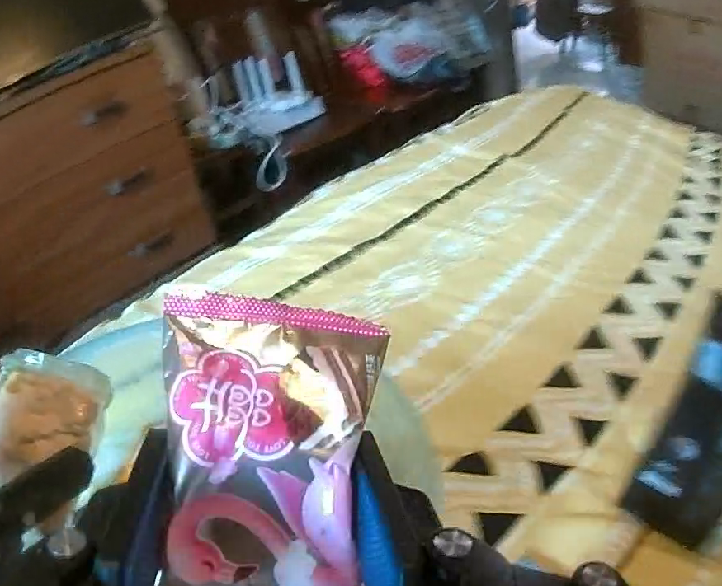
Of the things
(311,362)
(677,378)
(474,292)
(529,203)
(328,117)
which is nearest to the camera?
(311,362)

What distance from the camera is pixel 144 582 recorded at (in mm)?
73

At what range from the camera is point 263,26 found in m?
1.570

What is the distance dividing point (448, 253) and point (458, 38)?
1.532 metres

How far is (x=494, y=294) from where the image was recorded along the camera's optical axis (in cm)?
58.7

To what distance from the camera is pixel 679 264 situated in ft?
1.991

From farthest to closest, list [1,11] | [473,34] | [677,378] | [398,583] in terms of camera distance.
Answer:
[473,34] → [1,11] → [677,378] → [398,583]

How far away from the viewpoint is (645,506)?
0.350m

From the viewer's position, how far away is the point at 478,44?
1889 millimetres

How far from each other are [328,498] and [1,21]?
1382mm

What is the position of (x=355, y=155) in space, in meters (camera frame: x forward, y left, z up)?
(1.534, 0.008, 0.425)

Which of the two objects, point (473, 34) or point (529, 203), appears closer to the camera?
point (529, 203)

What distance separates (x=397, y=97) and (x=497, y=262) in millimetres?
1207

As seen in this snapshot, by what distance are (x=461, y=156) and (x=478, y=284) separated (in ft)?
1.184

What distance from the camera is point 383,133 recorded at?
159.4cm

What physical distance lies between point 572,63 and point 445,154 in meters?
3.435

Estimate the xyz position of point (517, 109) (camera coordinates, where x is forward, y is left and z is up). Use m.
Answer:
(1.063, -0.370, 0.412)

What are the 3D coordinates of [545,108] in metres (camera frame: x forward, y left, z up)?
(1.066, -0.442, 0.421)

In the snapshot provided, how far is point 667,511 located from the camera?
1.095 feet

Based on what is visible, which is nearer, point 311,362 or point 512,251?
point 311,362

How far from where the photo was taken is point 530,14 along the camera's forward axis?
3781mm

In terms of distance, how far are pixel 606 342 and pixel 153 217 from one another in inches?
41.70

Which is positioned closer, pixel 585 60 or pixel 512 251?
pixel 512 251
